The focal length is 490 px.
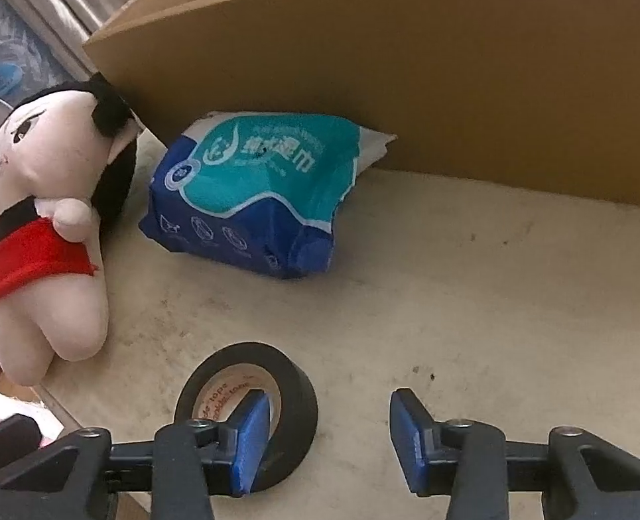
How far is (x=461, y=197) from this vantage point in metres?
0.238

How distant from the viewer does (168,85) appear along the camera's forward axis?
29.1 centimetres

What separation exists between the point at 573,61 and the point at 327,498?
0.193 m

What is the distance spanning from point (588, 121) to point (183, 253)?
0.789 feet

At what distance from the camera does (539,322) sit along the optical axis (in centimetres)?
18.8

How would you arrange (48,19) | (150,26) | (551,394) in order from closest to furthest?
(551,394), (150,26), (48,19)

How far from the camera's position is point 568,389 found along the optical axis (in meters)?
0.168

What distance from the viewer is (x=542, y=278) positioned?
0.197 metres

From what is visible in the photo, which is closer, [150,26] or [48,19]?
[150,26]

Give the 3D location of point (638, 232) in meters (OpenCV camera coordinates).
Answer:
(0.141, -0.014, 0.187)

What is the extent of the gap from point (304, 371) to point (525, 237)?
0.389 feet

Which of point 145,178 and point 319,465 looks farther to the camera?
point 145,178

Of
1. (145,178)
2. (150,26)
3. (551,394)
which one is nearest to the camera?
(551,394)

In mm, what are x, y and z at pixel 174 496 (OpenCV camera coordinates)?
(-23, 36, 67)

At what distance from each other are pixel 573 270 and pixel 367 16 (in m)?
0.136

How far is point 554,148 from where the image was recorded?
0.191m

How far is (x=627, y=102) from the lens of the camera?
150 mm

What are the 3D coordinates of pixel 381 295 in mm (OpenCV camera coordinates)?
(28, 16, 228)

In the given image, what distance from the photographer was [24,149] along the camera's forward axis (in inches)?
11.18

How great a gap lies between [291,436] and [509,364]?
9.2cm

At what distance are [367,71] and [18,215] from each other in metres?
0.237

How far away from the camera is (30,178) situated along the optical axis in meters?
0.281
